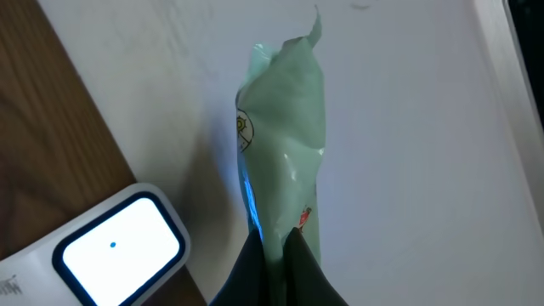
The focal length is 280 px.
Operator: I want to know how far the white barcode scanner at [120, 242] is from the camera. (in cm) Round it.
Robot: 22
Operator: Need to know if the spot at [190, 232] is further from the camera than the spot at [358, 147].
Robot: yes
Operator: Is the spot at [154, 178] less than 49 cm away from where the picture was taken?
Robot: yes
